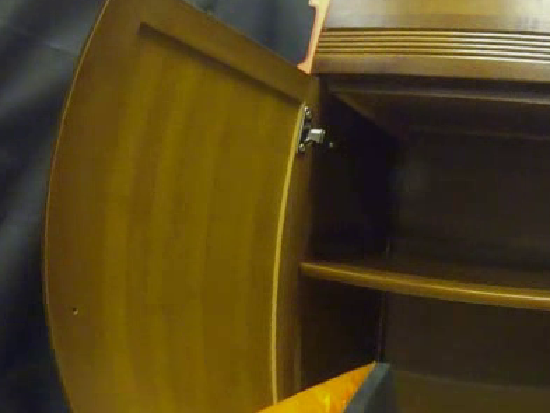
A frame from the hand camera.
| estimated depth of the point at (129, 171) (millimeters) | 328 |
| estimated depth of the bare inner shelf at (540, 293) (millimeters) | 376 |
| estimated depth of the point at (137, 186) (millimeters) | 338 |
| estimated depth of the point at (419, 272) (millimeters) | 507 |
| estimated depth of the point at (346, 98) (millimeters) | 535 |
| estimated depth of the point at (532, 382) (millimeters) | 667 |
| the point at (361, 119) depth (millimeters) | 618 |
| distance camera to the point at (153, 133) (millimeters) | 340 |
